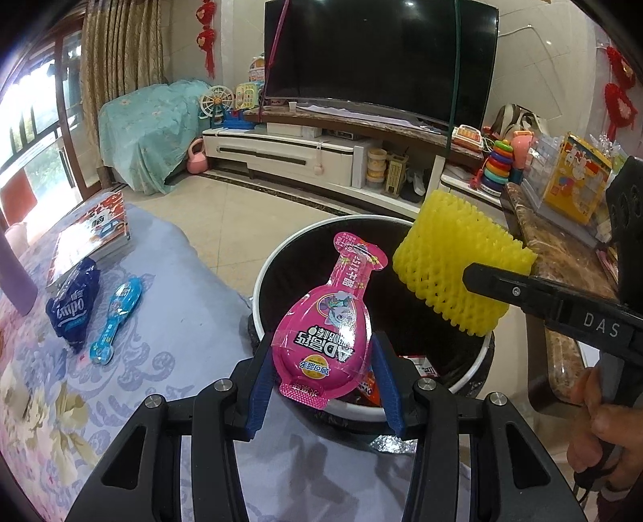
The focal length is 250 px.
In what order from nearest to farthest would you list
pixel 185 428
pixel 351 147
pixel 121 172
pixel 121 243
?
1. pixel 185 428
2. pixel 121 243
3. pixel 351 147
4. pixel 121 172

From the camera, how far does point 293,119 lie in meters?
1.036

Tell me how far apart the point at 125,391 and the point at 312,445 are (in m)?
0.151

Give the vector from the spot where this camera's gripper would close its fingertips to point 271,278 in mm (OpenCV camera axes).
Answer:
(-45, -32, 77)

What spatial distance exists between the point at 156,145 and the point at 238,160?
582 millimetres

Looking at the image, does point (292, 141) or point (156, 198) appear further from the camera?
point (156, 198)

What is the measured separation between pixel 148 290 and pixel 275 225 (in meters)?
0.924

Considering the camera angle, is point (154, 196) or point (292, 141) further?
point (154, 196)

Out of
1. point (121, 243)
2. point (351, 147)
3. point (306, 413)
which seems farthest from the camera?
point (351, 147)

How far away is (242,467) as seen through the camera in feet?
0.375

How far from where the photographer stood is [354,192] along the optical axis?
111.1cm

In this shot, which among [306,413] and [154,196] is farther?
[154,196]

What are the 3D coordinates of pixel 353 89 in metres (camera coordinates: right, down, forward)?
(0.141, -0.907, 0.961)

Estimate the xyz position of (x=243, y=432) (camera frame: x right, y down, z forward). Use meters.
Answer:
(-0.025, 0.047, 0.062)

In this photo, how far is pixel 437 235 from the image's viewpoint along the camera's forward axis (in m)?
0.136

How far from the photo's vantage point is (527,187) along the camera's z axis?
53.2cm

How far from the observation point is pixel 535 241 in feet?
1.235

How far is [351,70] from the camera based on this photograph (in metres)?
0.891

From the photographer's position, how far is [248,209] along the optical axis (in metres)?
1.188

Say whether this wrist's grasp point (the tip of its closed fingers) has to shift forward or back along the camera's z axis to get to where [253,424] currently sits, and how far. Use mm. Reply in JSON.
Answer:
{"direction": "back", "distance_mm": 64}

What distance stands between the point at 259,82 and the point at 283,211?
2.909ft

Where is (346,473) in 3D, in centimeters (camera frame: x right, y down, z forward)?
(1.3, 12.4, 12.0)

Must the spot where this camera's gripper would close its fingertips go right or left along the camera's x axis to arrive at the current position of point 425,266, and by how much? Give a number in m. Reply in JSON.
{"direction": "right", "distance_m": 0.062}

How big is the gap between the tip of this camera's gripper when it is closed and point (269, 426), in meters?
0.070

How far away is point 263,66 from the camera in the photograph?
1.124 metres

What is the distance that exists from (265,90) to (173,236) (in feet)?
4.143

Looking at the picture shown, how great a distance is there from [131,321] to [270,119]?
125.2 centimetres
